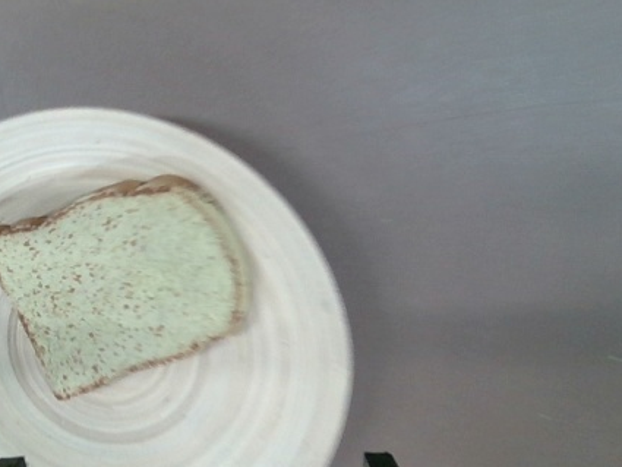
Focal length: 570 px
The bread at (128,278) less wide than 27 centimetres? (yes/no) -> Yes.
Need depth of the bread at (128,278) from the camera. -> Around 32.8 centimetres.
